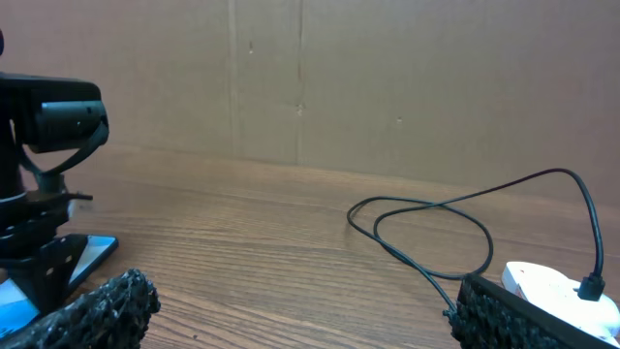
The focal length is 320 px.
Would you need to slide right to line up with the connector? Yep.
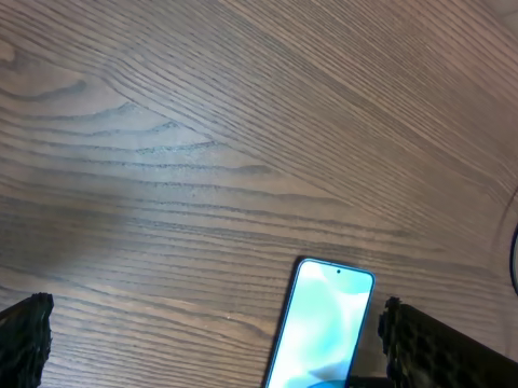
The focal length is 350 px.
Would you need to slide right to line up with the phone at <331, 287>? Yep.
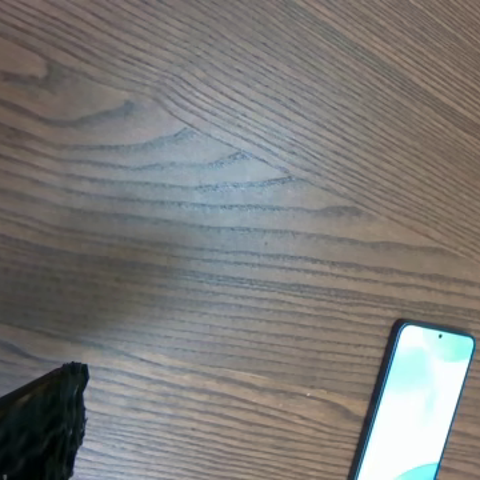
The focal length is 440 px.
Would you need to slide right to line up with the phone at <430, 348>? Yep.
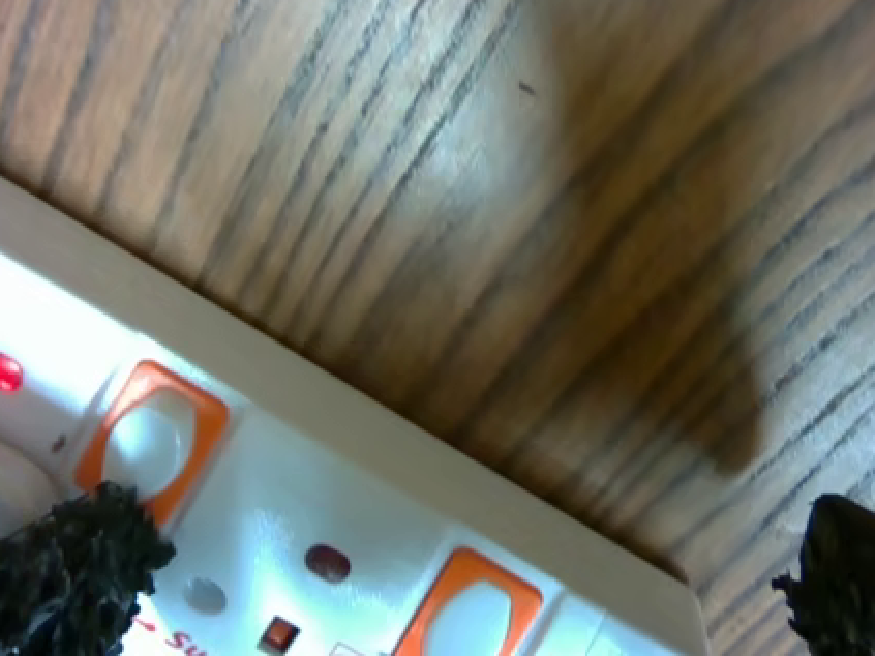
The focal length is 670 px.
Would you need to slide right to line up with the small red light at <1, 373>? Nope.
